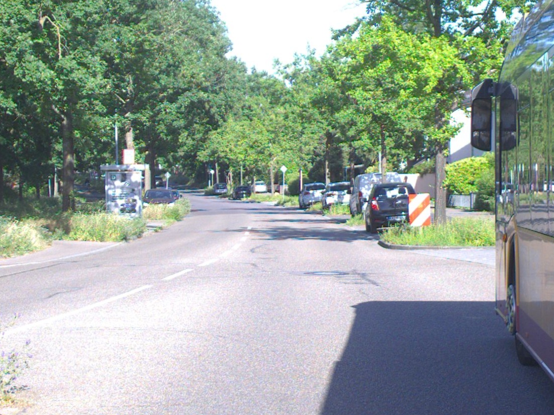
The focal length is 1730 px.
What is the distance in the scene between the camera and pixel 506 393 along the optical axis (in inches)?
502

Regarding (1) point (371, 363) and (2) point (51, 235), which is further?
(2) point (51, 235)

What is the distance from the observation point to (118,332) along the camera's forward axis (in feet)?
59.5

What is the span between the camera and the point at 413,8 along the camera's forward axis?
42.0m

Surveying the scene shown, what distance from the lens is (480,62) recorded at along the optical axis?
41.5 meters

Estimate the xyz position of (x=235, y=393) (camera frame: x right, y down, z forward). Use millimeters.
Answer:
(-303, 1360, 12698)

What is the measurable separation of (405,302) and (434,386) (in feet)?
30.1

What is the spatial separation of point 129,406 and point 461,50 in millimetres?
28736

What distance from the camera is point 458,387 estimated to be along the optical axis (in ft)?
43.0

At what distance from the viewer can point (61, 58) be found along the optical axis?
46033 mm

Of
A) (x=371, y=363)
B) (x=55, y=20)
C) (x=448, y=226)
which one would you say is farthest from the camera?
(x=55, y=20)

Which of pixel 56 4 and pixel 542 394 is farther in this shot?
pixel 56 4

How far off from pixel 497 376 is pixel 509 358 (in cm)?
142

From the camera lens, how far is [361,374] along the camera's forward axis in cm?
1390

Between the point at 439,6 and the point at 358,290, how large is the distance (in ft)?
59.1

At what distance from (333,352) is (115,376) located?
108 inches

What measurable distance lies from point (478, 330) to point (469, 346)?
170 cm

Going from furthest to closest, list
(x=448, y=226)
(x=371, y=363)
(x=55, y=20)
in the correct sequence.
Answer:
1. (x=55, y=20)
2. (x=448, y=226)
3. (x=371, y=363)

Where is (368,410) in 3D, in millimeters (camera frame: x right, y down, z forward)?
(623, 1370, 11728)

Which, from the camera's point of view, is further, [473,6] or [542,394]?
[473,6]

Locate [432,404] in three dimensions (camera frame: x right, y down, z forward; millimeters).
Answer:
(1093, 1375, 12106)

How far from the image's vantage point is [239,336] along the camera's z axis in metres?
17.5

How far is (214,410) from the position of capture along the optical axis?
38.4ft
